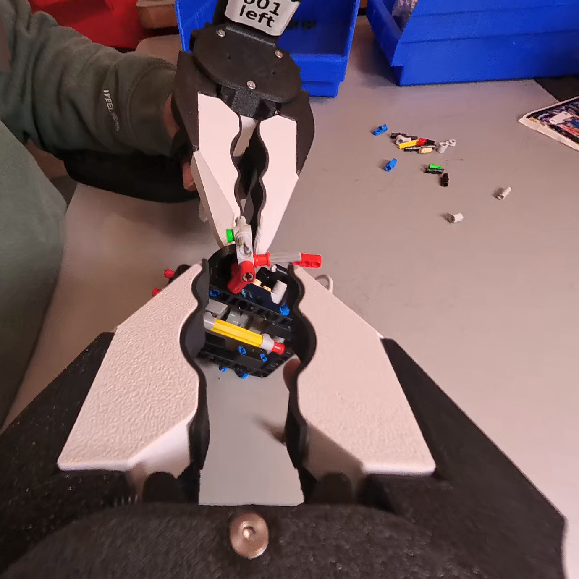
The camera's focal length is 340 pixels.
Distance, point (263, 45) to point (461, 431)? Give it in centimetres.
25.2 cm.

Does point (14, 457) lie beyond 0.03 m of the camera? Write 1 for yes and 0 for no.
1

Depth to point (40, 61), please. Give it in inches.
12.0 in.

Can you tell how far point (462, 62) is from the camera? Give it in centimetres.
45.5 cm.

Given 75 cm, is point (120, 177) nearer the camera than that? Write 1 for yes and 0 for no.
1

